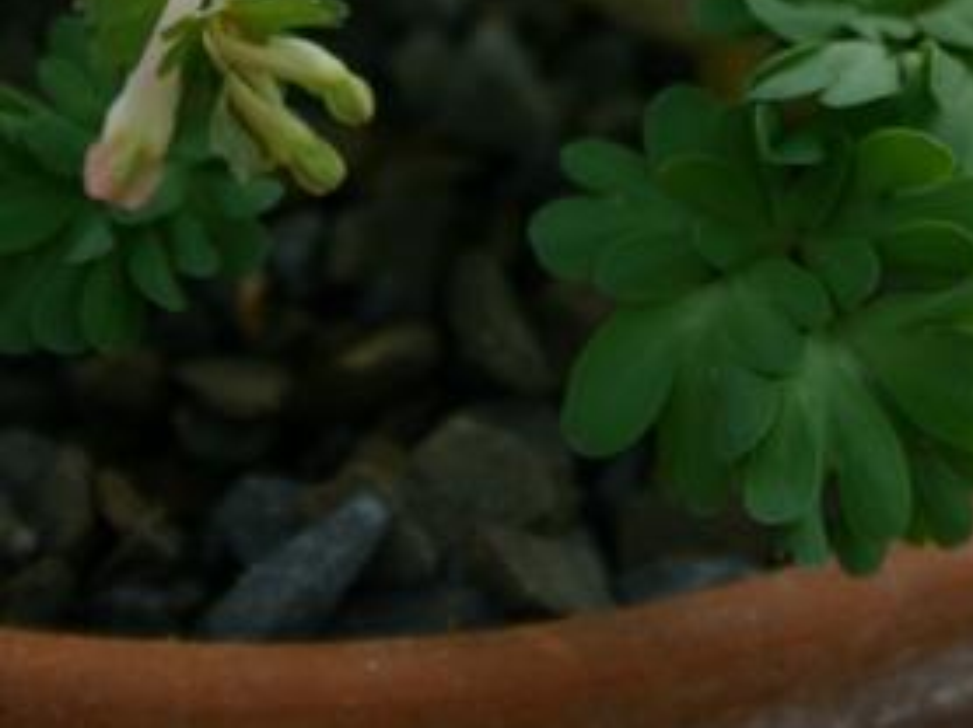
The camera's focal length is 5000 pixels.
camera to the pebble near <302, 575> distance pls -> 32 cm
Tell me the distance between the pebble near <302, 575> and the fern-like foliage near <799, 327>. -> 4 cm
